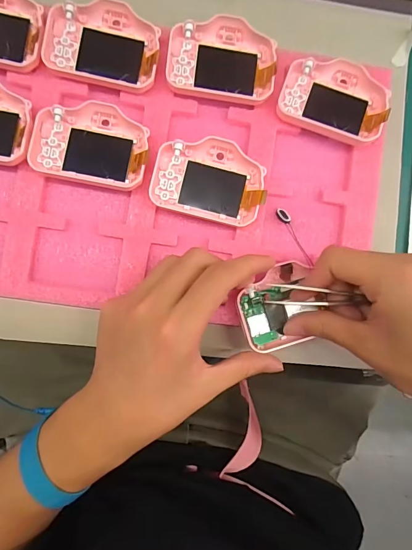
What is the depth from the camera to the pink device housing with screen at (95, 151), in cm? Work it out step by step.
Edge pixels: (32, 131), (147, 155)
Real size across the view ~ 9.0 cm
Apparent size = sqrt((147 - 32)**2 + (155 - 131)**2) = 117 px
Focal length ~ 370 px
Distance = focal length * real size / apparent size = 370 * 9.0 / 117 = 28.5 cm
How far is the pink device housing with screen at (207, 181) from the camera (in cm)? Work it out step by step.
Edge pixels: (154, 164), (266, 192)
Real size across the view ~ 9.0 cm
Apparent size = sqrt((266 - 154)**2 + (192 - 164)**2) = 115 px
Distance = focal length * real size / apparent size = 370 * 9.0 / 115 = 29.0 cm
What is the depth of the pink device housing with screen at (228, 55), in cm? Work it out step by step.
Edge pixels: (167, 59), (277, 59)
Real size across the view ~ 8.7 cm
Apparent size = 277 - 167 = 110 px
Distance = focal length * real size / apparent size = 370 * 8.7 / 110 = 29.3 cm
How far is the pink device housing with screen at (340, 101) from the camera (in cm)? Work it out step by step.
Edge pixels: (284, 81), (389, 116)
Real size across the view ~ 8.9 cm
Apparent size = sqrt((389 - 284)**2 + (116 - 81)**2) = 111 px
Distance = focal length * real size / apparent size = 370 * 8.9 / 111 = 29.7 cm
